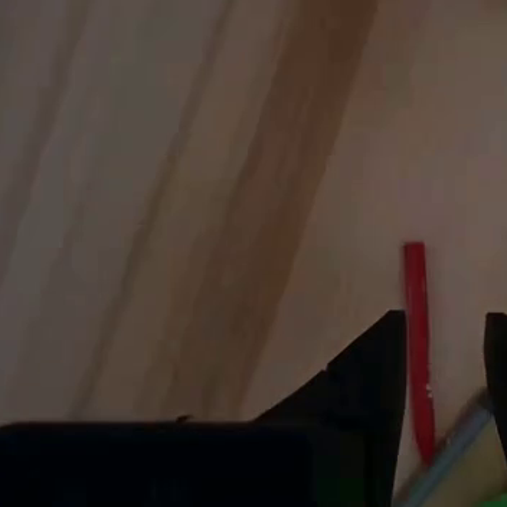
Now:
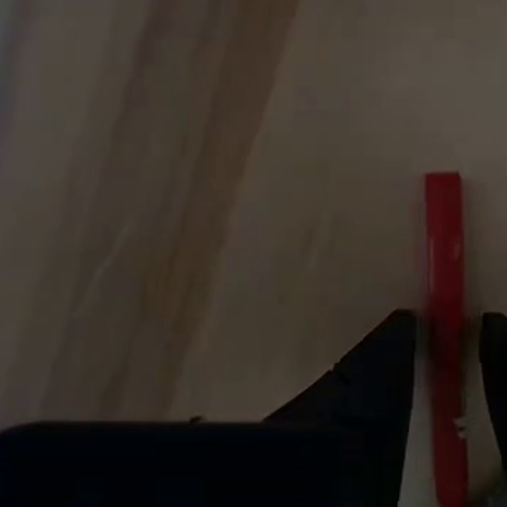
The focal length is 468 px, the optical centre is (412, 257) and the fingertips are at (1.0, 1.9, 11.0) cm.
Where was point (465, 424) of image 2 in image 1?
[432, 387]
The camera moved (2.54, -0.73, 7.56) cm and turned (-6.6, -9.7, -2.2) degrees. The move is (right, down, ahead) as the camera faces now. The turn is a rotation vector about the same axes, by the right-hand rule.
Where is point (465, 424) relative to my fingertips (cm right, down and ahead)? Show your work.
In image 1: (432, 387)
Lens distortion: small
Corrected for the turn = (432, 387) rotated by (6.6, 9.7, 2.2) degrees = (507, 335)
Shift in y = 335 − 424 = -89 px
Pixels from centre = 335 − 257 = 78 px
Depth = (focal length × move down − pixels from centre × move ahead) / shift = (468 × (-0.73) − 78 × 7.56) / (-89) = (-341.64 − 589.68) / (-89) = -931.32 / (-89) = 10.5 cm
Right of the camera = (x − centre x) × depth / focal length = (465 − 412) × 10.5 / 468 = 1.2 cm
Down from the camera = (y − centre y) × depth / focal length = (424 − 257) × 10.5 / 468 = 3.7 cm
From the fingertips = (right, down, depth) − fingertips = (1.2, 3.7, 10.5) − (1.0, 1.9, 11.0) = (0.2, 1.8, -0.5) cm
Is that point where the fingertips would close? maybe
